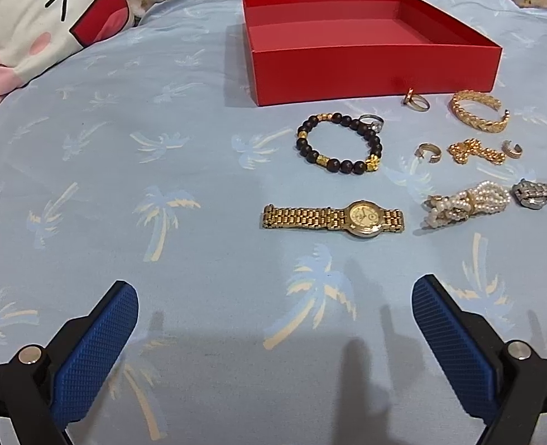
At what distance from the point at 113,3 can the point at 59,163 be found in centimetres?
44.6

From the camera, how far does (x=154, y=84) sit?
1.056ft

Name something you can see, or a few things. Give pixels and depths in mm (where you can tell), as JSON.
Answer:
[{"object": "small hoop earring", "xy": [428, 152]}, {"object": "dark beaded bracelet", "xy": [339, 148]}, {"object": "pearl bracelet", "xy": [468, 204]}, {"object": "gold ring", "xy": [416, 101]}, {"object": "wide gold bangle", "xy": [480, 109]}, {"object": "gold watch", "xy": [334, 218], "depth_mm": 182}]

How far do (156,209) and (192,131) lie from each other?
0.276ft

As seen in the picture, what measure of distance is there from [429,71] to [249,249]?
0.223 meters

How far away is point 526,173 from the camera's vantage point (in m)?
0.199

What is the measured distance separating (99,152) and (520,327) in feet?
0.991

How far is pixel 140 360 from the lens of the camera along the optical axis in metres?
0.137

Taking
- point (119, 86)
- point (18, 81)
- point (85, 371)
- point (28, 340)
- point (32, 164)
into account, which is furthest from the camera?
point (18, 81)

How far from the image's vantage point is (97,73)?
14.39 inches

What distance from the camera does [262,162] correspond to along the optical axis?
0.223m

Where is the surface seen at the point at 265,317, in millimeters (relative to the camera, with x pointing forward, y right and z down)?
(151, -3, 43)

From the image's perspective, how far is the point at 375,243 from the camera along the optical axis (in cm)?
17.4

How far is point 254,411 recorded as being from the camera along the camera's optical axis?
12.3cm

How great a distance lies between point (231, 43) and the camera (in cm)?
39.2

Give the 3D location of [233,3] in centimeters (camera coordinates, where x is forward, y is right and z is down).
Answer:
(46.4, -6.5, -34.6)

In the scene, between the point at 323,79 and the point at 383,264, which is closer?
the point at 383,264

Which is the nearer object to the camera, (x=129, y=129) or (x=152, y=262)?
(x=152, y=262)
